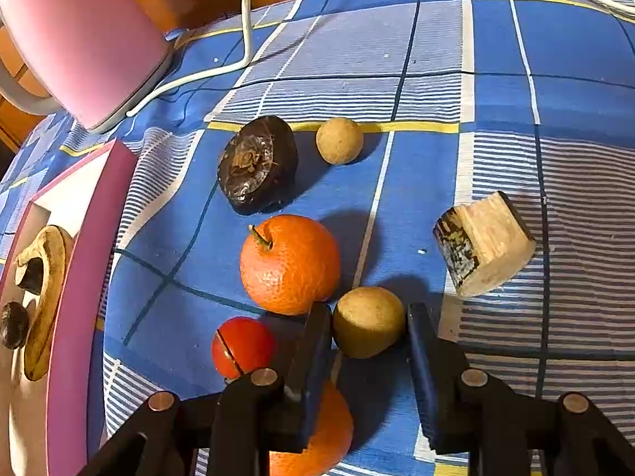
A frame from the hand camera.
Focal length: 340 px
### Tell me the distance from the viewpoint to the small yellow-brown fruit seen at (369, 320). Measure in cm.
10.9 cm

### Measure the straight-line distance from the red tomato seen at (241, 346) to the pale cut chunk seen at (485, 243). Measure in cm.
9.0 cm

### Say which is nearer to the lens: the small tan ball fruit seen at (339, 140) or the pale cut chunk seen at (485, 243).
the pale cut chunk

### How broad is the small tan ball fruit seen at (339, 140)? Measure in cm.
2.3 cm

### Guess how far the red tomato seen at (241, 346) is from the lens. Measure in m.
0.111 m

